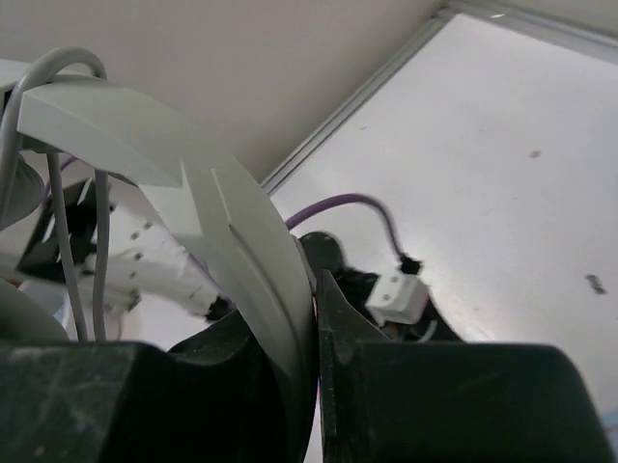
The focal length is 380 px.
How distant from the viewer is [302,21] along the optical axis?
73.6 cm

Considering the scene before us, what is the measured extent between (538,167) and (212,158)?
63.3 centimetres

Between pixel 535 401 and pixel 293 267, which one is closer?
pixel 535 401

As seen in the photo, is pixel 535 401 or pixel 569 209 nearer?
pixel 535 401

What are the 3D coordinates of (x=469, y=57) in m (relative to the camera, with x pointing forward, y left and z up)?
(0.750, -0.304, 0.342)

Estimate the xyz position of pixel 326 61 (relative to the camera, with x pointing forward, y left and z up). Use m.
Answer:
(0.815, -0.020, 0.362)

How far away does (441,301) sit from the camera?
0.58 metres

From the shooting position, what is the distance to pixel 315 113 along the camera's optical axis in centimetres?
88.1

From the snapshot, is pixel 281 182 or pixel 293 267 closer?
pixel 293 267

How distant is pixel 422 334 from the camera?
41.3 cm

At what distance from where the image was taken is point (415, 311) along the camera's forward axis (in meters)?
0.36

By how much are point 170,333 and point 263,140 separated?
469 mm

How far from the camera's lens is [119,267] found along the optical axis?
41.9 cm

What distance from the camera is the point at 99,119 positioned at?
81 millimetres

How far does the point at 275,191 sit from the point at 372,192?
236 mm

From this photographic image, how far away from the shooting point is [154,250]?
0.40 m

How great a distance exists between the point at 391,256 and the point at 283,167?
36.1cm

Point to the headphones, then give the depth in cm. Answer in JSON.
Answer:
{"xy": [193, 182], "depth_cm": 8.3}
